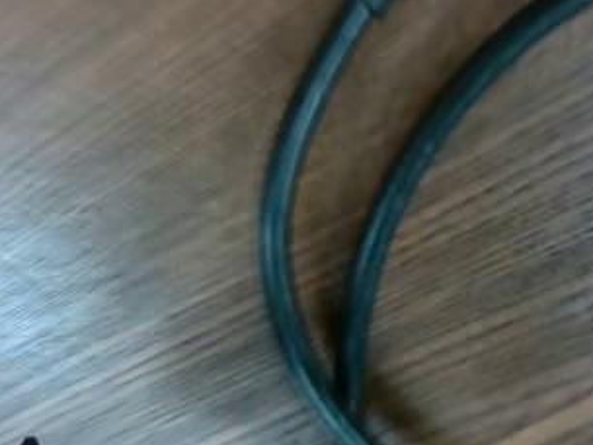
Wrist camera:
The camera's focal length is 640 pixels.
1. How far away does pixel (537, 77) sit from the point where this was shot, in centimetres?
10.3 cm
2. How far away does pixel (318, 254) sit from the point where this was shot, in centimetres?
11.1 cm
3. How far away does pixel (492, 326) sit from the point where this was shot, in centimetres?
11.1 cm
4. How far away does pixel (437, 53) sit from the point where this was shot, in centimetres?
10.3 cm
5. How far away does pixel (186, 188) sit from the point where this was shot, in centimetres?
11.1 cm
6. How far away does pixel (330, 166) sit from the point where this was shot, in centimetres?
10.8 cm
